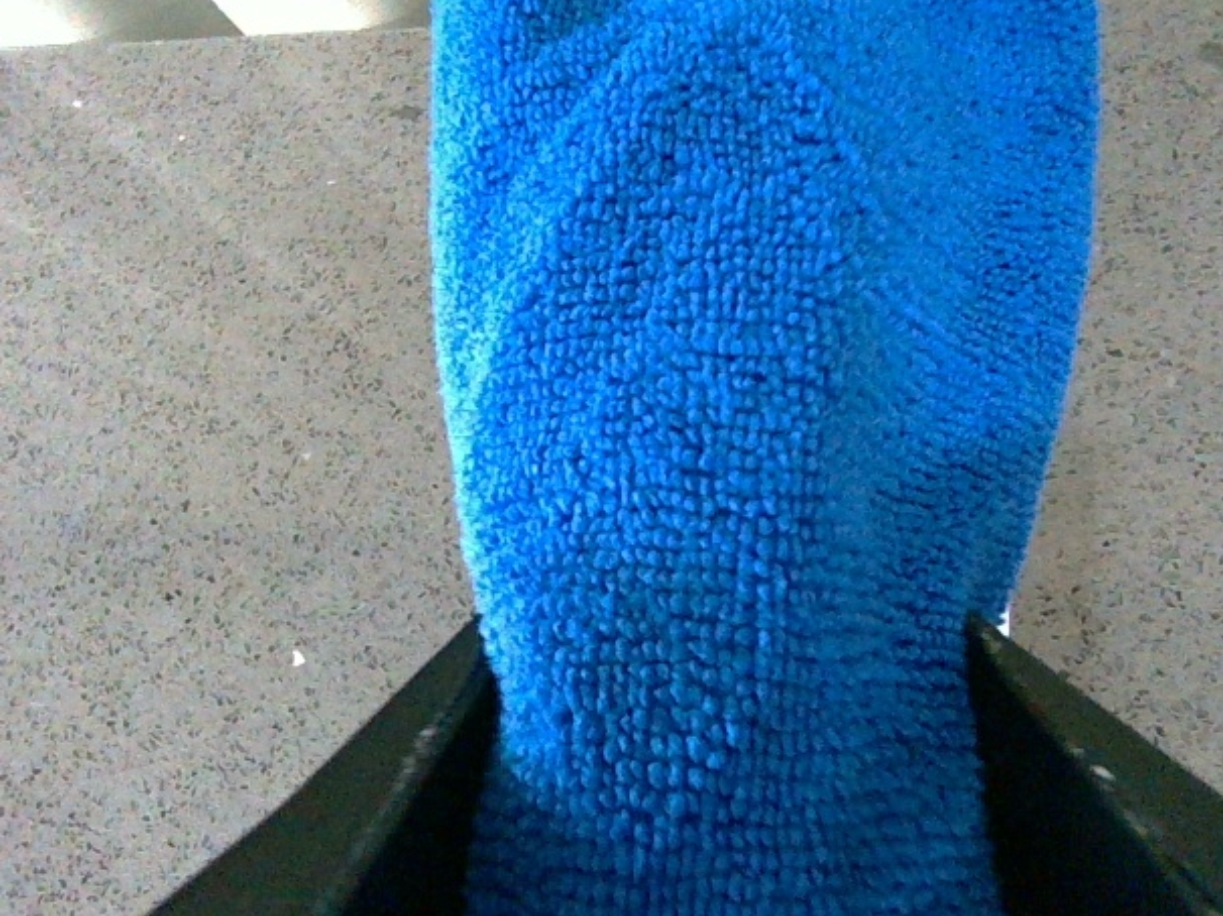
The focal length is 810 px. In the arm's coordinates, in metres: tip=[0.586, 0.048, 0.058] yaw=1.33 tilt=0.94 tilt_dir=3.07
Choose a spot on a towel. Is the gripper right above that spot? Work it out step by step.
Towel: at (747, 374)
Spot straight below the gripper: (715, 635)
Gap right in the image: about 0.007 m
Gap up in the image: about 0.017 m
Image right, in the arm's axes = (cos(yaw), sin(yaw)) = (cos(1.33), sin(1.33)) = (0.238, 0.971)
Image up, in the arm's axes = (-sin(yaw), cos(yaw)) = (-0.971, 0.238)
Move = gap right * image right + gap up * image up = 0.007 * (0.238, 0.971) + 0.017 * (-0.971, 0.238) = (-0.015, 0.011) m
Goal = tip + move = (0.586, 0.048) + (-0.015, 0.011) = (0.571, 0.059) m
Distance to move = sqrt((-0.015)^2 + 0.011^2) = 0.019 m
Lined up (within 0.02 m)? 0.019 < 0.02, so yes
